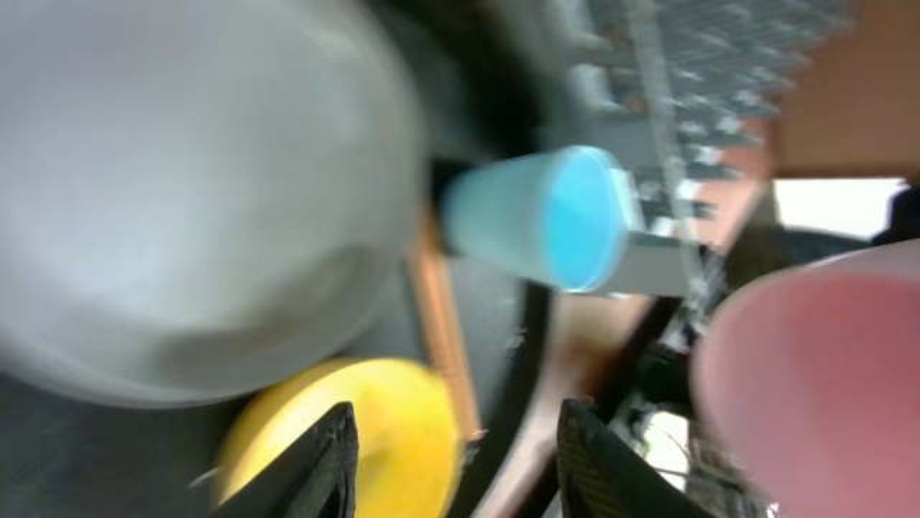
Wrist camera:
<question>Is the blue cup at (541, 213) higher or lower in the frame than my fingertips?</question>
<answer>Higher</answer>
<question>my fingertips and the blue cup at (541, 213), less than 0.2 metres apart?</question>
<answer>Yes</answer>
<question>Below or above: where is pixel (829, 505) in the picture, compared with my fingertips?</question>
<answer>Below</answer>
